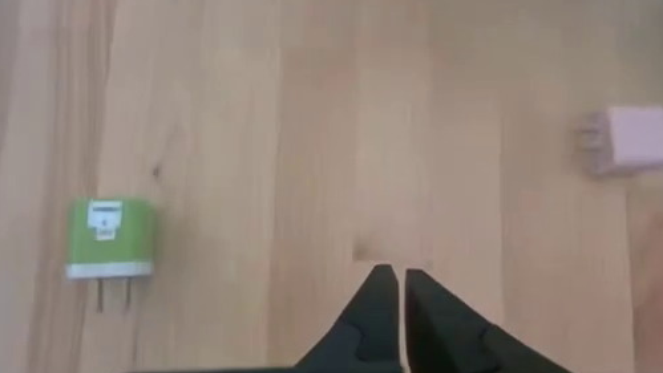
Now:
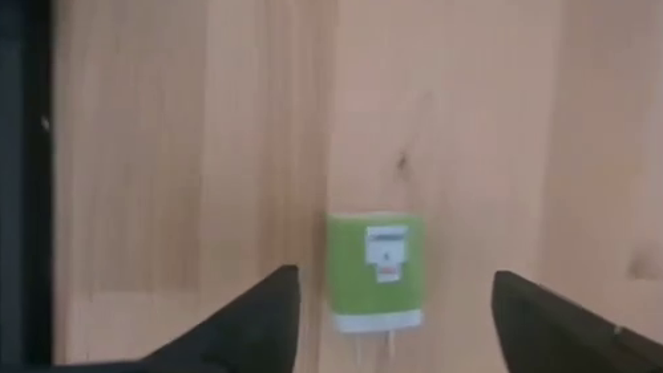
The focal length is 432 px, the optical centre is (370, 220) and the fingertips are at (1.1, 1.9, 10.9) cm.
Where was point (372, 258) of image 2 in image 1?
[93, 223]
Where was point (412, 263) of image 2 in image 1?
[125, 227]
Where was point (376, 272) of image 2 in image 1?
[96, 233]
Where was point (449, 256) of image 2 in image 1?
[195, 238]
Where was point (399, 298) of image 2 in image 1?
[115, 252]
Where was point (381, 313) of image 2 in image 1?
[102, 263]
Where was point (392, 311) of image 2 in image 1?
[110, 262]
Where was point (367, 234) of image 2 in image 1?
[90, 206]
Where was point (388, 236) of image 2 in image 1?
[107, 208]
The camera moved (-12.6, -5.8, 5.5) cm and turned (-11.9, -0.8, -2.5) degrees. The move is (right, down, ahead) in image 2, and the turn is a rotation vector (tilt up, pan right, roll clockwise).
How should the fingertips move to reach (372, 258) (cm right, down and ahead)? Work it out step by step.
Match in image 1: (93, 223)
Lens distortion: small
With the camera's turn undone = (93, 223) rotated by (11.9, 0.8, 2.5) degrees = (97, 120)
Parallax in x = 97 - 372 = -275 px
Pixels from centre = 97 - 370 = -273 px
Depth = (focal length * move right - pixels from centre * move ahead) / parallax = (432 * (-12.6) - (-273) * 5.5) / (-275) = (-5443.2 - (-1501.5)) / (-275) = -3941.7 / (-275) = 14.3 cm
Right of the camera = (x - centre x) * depth / focal length = (372 - 370) * 14.3 / 432 = 0.1 cm
Down from the camera = (y - centre y) * depth / focal length = (258 - 220) * 14.3 / 432 = 1.3 cm
From the fingertips = (right, down, depth) - fingertips = (0.1, 1.3, 14.3) - (1.1, 1.9, 10.9) = (-1.0, -0.6, 3.4) cm
Between the fingers? no
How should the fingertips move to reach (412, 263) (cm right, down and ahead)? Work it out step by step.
Match in image 1: (125, 227)
Lens distortion: small
With the camera's turn undone = (125, 227) rotated by (11.9, 0.8, 2.5) degrees = (130, 126)
Parallax in x = 130 - 412 = -282 px
Pixels from centre = 130 - 370 = -240 px
Depth = (focal length * move right - pixels from centre * move ahead) / parallax = (432 * (-12.6) - (-240) * 5.5) / (-282) = (-5443.2 - (-1320)) / (-282) = -4123.2 / (-282) = 14.6 cm
Right of the camera = (x - centre x) * depth / focal length = (412 - 370) * 14.6 / 432 = 1.4 cm
Down from the camera = (y - centre y) * depth / focal length = (263 - 220) * 14.6 / 432 = 1.5 cm
From the fingertips = (right, down, depth) - fingertips = (1.4, 1.5, 14.6) - (1.1, 1.9, 10.9) = (0.3, -0.4, 3.7) cm
Between the fingers? no
